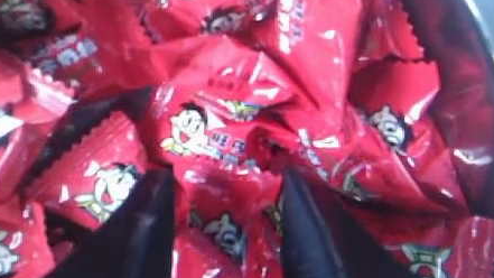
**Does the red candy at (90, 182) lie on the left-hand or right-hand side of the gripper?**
Left.

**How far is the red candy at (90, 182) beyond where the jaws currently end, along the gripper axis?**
0.6 inches.

